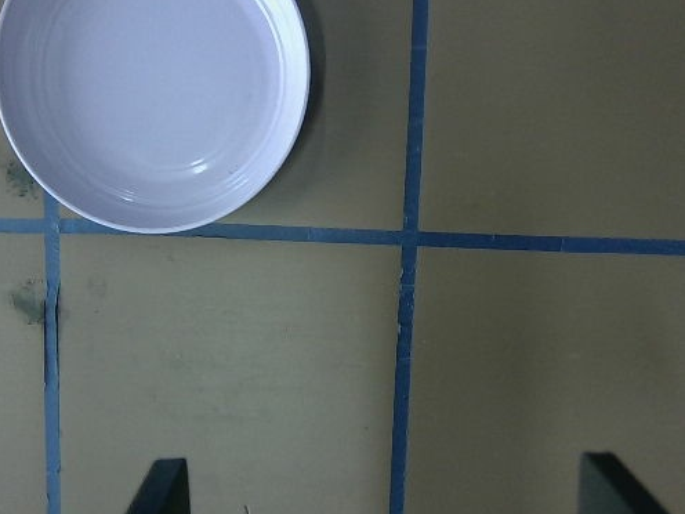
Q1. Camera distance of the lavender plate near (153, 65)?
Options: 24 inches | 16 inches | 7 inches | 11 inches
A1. 16 inches

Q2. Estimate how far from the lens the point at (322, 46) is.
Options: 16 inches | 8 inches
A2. 16 inches

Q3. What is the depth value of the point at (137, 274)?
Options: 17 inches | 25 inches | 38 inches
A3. 17 inches

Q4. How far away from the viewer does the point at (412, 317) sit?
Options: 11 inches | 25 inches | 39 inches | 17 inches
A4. 17 inches

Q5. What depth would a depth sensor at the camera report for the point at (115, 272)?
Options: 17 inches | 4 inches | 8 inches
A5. 17 inches

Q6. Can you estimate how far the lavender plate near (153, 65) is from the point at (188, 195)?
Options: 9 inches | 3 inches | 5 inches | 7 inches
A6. 3 inches

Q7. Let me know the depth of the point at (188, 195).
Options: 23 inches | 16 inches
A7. 16 inches

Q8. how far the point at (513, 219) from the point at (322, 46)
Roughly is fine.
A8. 6 inches

